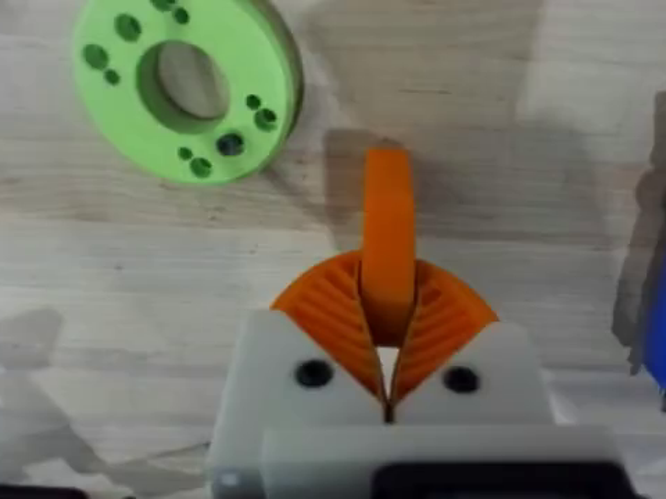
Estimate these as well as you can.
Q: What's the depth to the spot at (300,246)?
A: 10.7 inches.
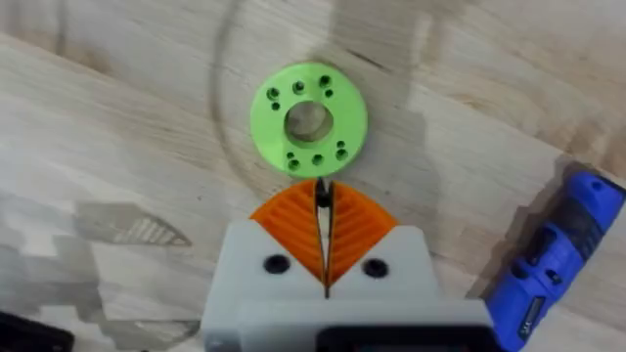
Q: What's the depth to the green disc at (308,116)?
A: 11.1 inches.
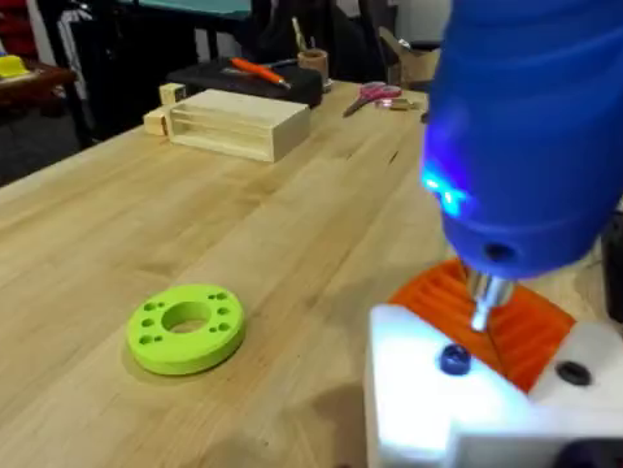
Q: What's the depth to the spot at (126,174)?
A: 25.5 inches.
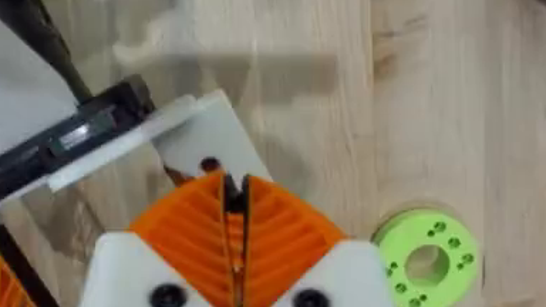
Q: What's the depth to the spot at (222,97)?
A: 9.0 inches.
